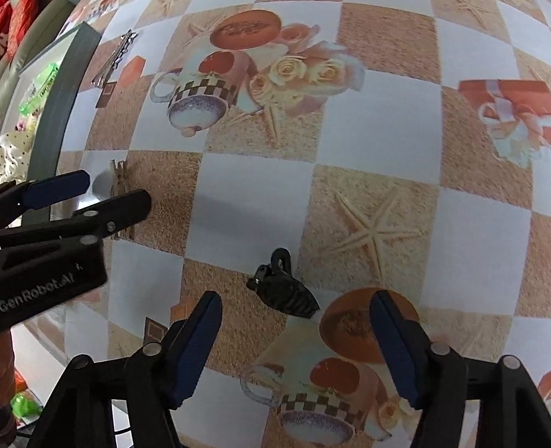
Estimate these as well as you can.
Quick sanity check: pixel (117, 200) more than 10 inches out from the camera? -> No
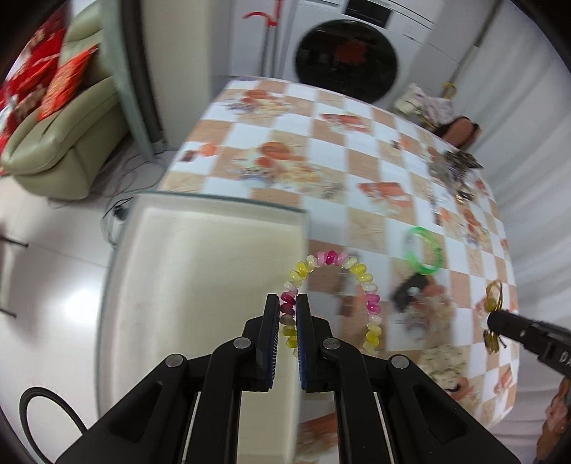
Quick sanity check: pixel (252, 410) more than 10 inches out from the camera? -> No
